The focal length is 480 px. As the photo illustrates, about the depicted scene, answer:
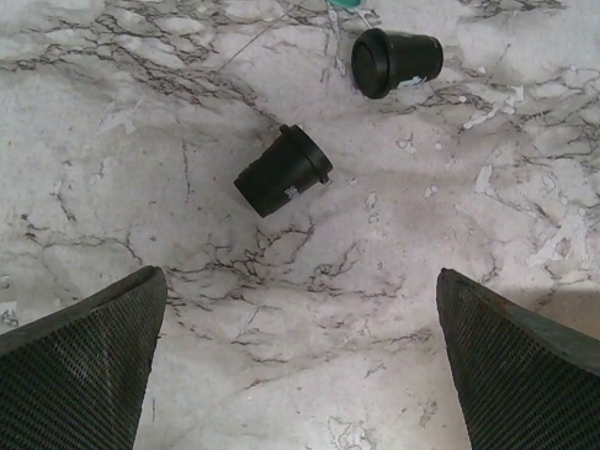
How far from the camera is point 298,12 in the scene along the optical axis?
0.912 feet

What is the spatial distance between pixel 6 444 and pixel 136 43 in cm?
23.7

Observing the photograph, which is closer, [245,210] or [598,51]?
[245,210]

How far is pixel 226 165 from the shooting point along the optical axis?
256 mm

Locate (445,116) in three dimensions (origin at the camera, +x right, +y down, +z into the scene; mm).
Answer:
(83, -62, 274)

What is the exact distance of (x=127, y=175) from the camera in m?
0.250

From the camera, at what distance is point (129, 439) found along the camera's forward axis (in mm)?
123

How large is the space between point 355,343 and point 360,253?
0.046 metres

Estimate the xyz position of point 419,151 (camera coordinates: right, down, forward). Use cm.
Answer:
(6.7, -4.1, 26.9)

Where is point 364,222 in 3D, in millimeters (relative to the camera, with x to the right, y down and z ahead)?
(34, -1, 258)

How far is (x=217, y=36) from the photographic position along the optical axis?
10.64 inches

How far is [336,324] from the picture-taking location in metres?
0.246

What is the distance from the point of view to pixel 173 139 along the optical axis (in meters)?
0.256

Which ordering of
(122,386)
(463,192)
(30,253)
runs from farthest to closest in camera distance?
1. (463,192)
2. (30,253)
3. (122,386)

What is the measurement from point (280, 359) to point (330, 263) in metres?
0.055

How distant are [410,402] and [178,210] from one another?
15.3 centimetres

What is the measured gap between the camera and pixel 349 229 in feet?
0.840

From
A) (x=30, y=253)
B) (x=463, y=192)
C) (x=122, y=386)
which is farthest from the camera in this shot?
(x=463, y=192)

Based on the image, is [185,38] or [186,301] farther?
[185,38]

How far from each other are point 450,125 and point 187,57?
0.500 ft

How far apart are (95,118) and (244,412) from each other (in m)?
0.169

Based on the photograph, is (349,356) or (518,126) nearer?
(349,356)

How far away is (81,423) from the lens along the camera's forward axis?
0.097 m
